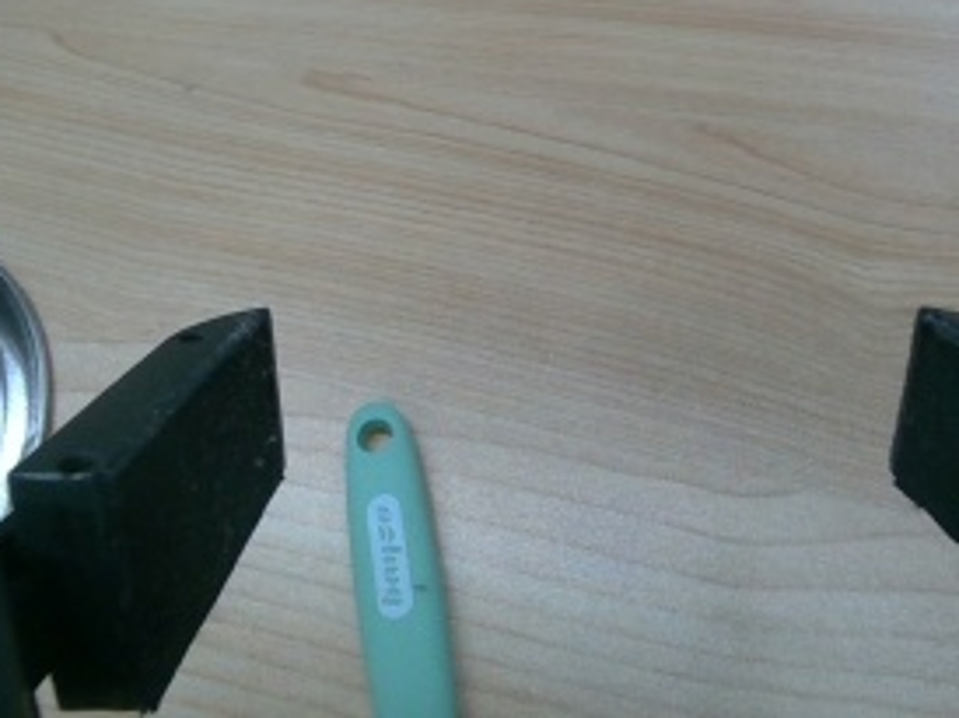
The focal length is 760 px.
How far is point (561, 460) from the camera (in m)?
0.168
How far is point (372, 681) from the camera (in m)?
0.144
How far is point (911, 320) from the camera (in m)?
0.177
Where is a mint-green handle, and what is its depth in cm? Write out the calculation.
Position in the image: (393, 537)
Endpoints: (355, 567), (434, 557)
Size in the image = sqrt((434 - 355)^2 + (567 - 557)^2) = 80 px
Actual size ≈ 1.6 cm
Depth = focal length * actual size / size in the image = 760 * 1.6 / 80 = 15.2 cm
